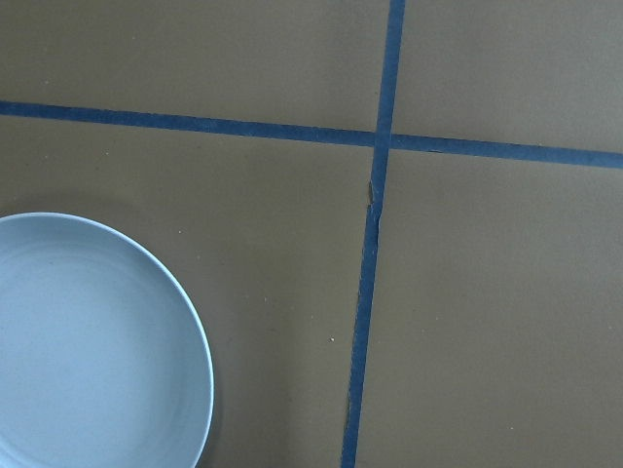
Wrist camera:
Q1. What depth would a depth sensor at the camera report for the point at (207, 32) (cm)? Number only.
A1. 31.1

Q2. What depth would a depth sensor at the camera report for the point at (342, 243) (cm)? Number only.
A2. 31.2

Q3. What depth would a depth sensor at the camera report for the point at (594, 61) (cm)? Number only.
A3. 29.6

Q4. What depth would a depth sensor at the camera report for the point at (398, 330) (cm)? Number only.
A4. 31.3

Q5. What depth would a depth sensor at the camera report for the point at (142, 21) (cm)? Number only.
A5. 31.3

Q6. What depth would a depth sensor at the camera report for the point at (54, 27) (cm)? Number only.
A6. 31.7

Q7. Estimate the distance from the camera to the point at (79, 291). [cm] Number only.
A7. 32.0

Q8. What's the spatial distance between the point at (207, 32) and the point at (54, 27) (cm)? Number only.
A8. 11.1

